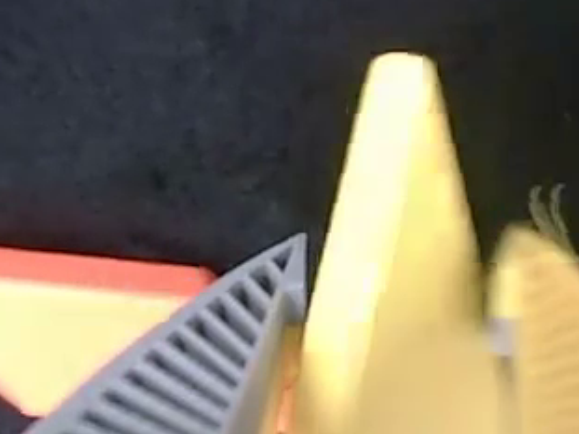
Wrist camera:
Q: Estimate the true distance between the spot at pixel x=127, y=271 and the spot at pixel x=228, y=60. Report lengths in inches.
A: 1.4 in
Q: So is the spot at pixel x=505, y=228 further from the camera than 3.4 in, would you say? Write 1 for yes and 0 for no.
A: 1
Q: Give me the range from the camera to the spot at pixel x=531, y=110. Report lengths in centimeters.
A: 10.4 cm
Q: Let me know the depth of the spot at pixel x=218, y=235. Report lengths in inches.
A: 4.7 in
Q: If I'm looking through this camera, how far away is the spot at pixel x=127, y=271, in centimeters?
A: 12.1 cm
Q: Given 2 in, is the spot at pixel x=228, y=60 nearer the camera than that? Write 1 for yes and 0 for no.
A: 0
